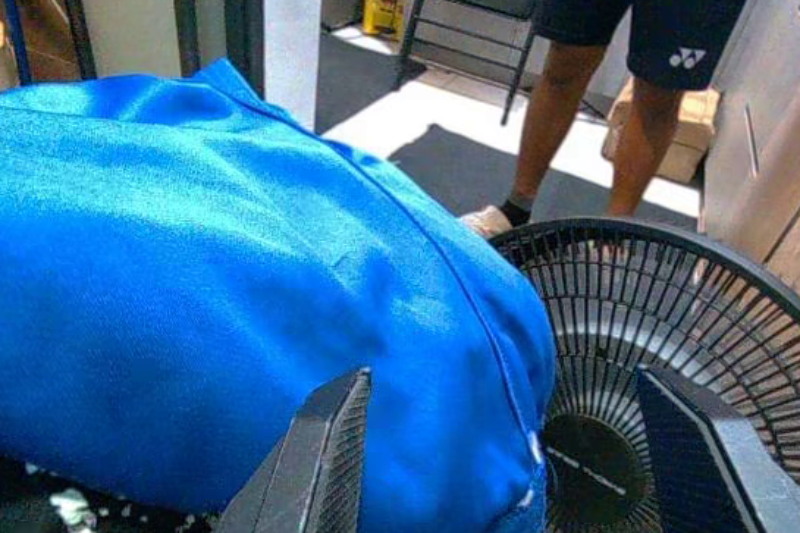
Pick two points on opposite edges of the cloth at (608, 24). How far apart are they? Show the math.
Physical size ~ 32.5 cm
Edges: (536, 24), (734, 24)
Apparent size = 734 - 536 = 198 px
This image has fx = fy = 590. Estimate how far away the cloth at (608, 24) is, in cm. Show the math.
Depth = focal length * physical size / apparent size = 590 * 32.5 / 198 = 96.8 cm
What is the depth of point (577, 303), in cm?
37.6
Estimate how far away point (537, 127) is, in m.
1.158
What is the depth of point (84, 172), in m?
0.143
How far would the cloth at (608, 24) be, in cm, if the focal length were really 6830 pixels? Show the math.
Depth = focal length * physical size / apparent size = 6830 * 32.5 / 198 = 1121.1 cm
